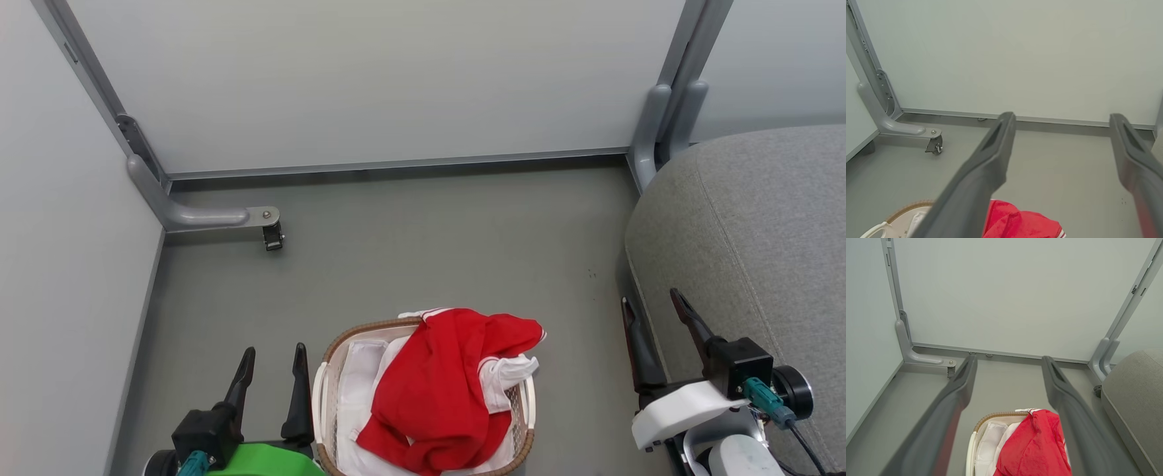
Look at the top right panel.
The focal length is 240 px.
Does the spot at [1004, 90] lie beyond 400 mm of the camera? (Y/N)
Y
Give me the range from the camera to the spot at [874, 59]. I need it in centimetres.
The camera is 88.5 cm from the spot at [874, 59].
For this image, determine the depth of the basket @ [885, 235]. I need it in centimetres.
Roughly 49.9 cm from the viewpoint.
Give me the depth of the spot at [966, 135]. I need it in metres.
Looks like 0.930 m.
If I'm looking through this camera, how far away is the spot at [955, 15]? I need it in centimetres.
Depth: 70.8 cm.
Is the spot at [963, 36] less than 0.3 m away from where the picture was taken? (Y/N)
N
